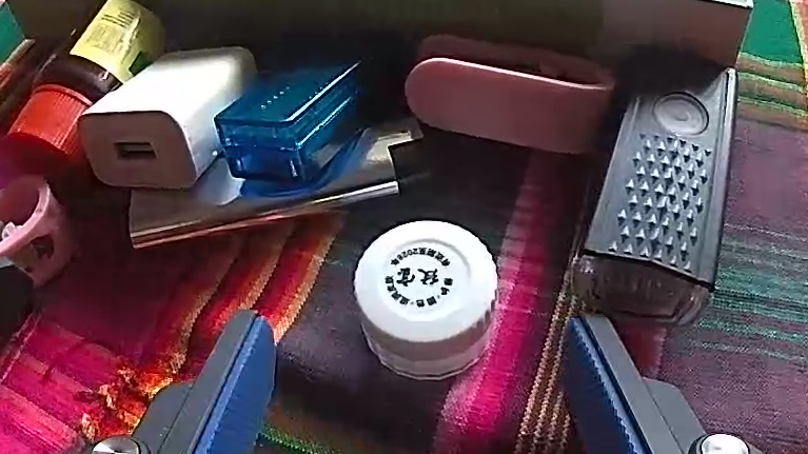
If the gripper were directly over the black remote but should be over the white jar, which way should it shift to correct the error, right or left?
=> left
If the white jar shifted slightly left in the frame, would the horizontal distance between the white jar and the black remote shrink?
=> no
